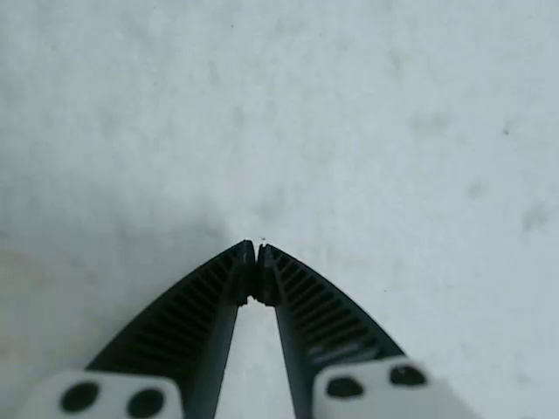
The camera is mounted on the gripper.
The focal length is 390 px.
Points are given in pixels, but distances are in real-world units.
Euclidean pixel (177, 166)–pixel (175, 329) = 8.0 centimetres.
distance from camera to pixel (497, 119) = 20.5 centimetres.
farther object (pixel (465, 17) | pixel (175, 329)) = Pixel (465, 17).
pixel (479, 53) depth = 20.1 centimetres.
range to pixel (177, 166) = 15.4 centimetres.
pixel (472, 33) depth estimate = 19.9 centimetres.
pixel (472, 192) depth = 20.0 centimetres.
